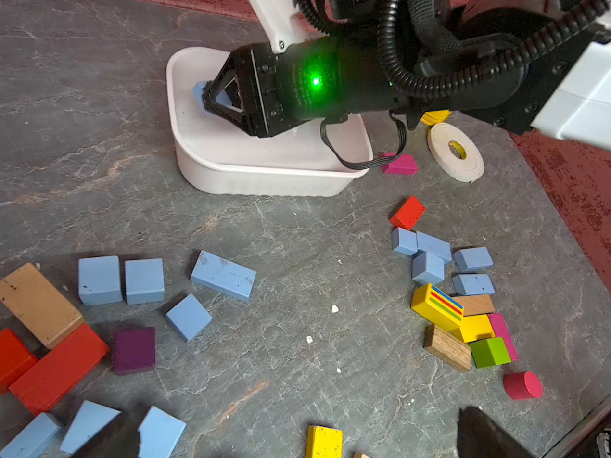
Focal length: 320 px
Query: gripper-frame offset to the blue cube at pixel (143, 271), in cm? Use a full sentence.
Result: Measured from the fingertips in the end effector's frame, the blue cube at pixel (143, 271) lies 13.6cm to the left, 6.3cm down and 18.1cm forward.
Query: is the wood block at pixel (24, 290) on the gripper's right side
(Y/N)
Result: N
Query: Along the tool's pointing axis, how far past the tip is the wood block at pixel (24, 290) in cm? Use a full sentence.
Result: Projected onto the approach axis, the distance from the fingertips to the wood block at pixel (24, 290) comes to 14.1cm.
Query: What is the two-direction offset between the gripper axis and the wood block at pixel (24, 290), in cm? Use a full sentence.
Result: To center the wood block at pixel (24, 290) on the tool axis, the gripper moves 20.7cm to the left and 5.4cm down.
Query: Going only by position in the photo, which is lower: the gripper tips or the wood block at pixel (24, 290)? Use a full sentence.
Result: In the photo, the gripper tips appear lower than the wood block at pixel (24, 290).
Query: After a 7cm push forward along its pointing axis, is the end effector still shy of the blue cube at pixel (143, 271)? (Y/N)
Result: Y
